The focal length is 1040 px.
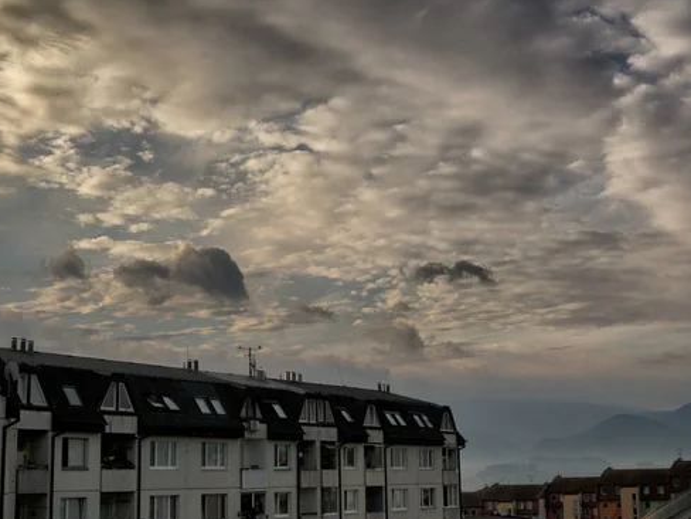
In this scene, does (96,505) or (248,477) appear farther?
(248,477)

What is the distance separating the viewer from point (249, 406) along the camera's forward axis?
77042 millimetres

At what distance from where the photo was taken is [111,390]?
65.8m

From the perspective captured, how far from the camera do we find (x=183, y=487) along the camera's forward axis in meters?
70.5

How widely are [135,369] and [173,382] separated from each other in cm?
441

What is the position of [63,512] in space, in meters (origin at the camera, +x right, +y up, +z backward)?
(-16.65, -14.90, -61.02)

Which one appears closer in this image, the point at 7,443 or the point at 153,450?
the point at 7,443

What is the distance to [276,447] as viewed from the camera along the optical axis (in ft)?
260

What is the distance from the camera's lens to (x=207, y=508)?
72607 millimetres

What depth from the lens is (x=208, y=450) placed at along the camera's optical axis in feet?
241

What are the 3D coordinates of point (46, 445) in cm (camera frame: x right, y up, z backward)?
(-1752, -1090, -6055)

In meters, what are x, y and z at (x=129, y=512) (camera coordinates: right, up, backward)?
(-13.78, -16.13, -66.12)

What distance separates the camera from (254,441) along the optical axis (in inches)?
3061

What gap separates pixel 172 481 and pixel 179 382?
281 inches

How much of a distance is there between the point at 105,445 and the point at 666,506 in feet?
130

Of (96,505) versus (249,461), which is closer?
(96,505)

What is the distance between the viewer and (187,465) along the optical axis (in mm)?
71266

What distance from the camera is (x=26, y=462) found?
5992cm

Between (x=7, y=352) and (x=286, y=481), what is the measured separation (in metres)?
24.4

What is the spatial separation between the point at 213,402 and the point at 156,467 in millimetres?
7615

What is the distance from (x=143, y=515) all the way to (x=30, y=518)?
8897 mm
